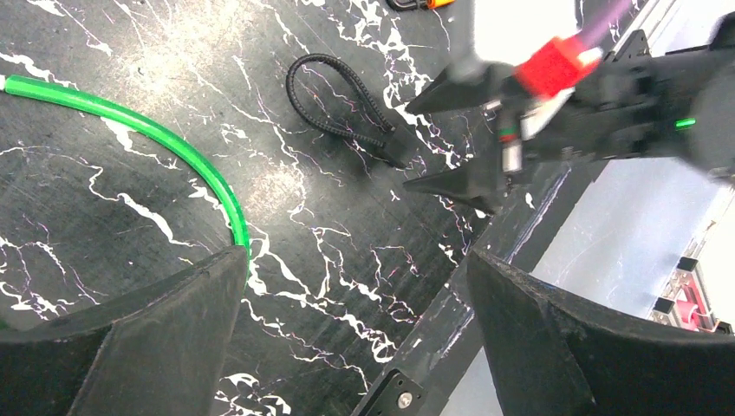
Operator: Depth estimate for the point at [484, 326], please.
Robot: 130mm.
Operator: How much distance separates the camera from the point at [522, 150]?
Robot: 212mm.
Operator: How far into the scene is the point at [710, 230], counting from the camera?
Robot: 830mm.
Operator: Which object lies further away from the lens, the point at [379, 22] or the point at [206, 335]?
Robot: The point at [379, 22].
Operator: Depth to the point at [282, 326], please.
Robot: 349mm.
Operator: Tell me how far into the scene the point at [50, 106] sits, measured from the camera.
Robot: 241mm.
